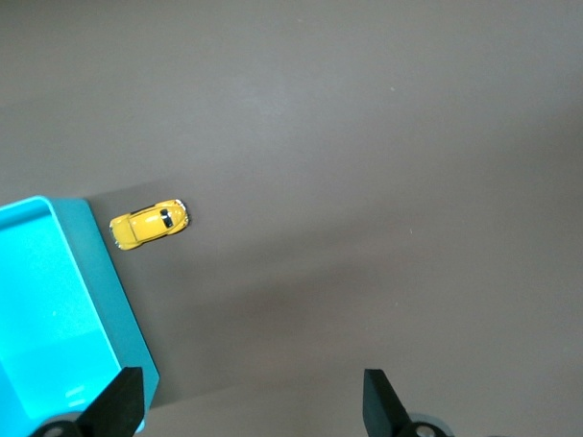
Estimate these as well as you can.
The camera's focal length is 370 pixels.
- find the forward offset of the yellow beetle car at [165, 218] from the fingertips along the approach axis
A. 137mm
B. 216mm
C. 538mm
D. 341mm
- D. 341mm
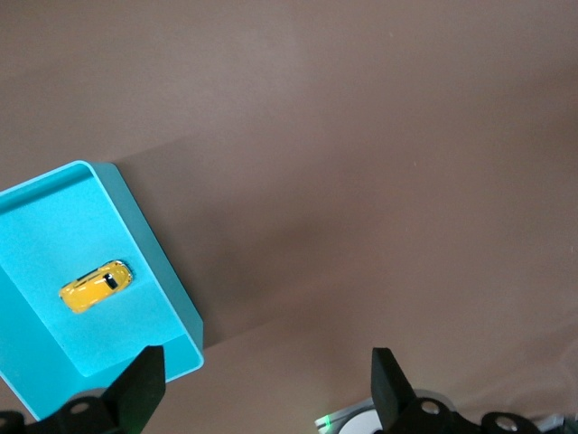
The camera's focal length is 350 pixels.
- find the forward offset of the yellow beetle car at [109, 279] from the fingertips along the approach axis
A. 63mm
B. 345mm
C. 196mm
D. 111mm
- B. 345mm
